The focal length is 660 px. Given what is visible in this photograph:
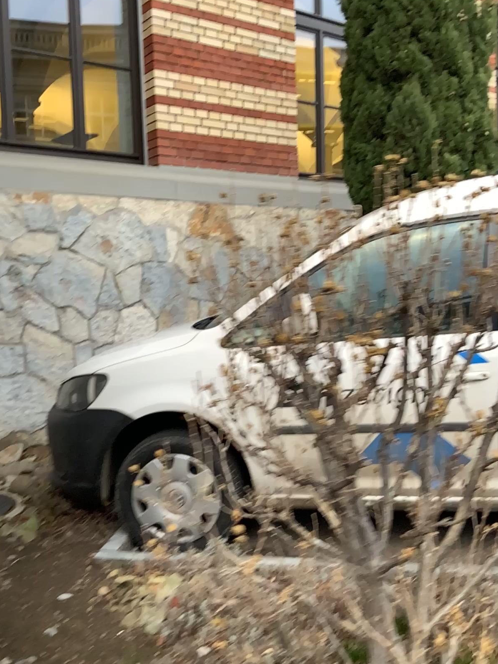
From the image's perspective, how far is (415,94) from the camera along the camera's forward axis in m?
4.90

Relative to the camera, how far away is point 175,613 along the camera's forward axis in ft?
7.27

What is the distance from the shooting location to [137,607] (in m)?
2.43

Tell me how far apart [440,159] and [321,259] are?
3.95 m

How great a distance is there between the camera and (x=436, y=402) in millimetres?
1455

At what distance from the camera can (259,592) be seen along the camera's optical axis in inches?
70.4

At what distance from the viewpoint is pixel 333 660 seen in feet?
6.11

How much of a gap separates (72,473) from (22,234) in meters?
2.25

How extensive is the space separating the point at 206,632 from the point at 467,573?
848mm

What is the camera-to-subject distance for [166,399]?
310 centimetres

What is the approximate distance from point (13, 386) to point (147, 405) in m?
2.14

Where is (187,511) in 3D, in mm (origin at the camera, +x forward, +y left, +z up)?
(1839, 170, -499)

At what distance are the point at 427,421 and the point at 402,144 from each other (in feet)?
12.8

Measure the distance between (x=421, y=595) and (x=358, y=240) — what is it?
79 centimetres

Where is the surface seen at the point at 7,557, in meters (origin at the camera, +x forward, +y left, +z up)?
(3.04, 1.11, -1.04)

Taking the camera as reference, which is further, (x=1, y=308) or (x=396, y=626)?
(x=1, y=308)

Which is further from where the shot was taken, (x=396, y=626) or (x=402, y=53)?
(x=402, y=53)

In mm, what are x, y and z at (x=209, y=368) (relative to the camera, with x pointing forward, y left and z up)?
(3027, 181, -165)

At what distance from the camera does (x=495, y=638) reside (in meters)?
1.71

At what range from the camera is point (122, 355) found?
3238 millimetres
